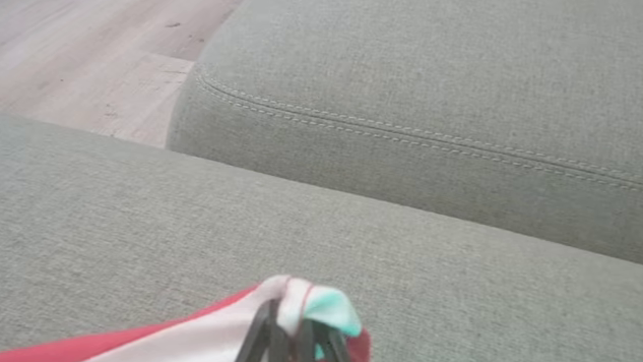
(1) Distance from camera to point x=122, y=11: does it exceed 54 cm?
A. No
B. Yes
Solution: B
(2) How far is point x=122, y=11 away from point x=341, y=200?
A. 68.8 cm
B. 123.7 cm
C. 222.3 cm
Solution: B
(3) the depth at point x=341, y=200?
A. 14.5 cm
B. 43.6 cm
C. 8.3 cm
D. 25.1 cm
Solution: D
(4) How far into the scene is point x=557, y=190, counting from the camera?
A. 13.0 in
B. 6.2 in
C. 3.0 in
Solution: A
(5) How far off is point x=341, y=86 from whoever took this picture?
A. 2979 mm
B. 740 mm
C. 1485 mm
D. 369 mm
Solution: D
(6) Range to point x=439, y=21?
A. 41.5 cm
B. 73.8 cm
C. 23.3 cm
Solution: A
